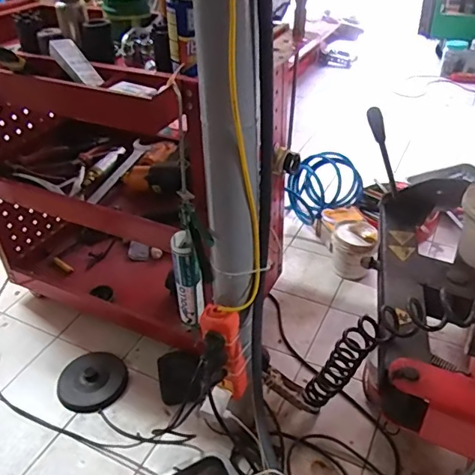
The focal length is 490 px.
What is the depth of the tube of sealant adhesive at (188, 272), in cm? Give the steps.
Opposite edges: (181, 230), (195, 325)
Actual size ≈ 18.3 cm
Size in pixels = √((195 − 181)² + (325 − 230)²) = 96 px
Distance = focal length × actual size ÷ size in pixels = 490 × 18.3 ÷ 96 = 93.4 cm
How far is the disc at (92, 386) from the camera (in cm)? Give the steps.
Opposite edges: (57, 382), (128, 382)
Actual size ≈ 16.8 cm
Size in pixels = 128 − 57 = 71 px
Distance = focal length × actual size ÷ size in pixels = 490 × 16.8 ÷ 71 = 115.9 cm
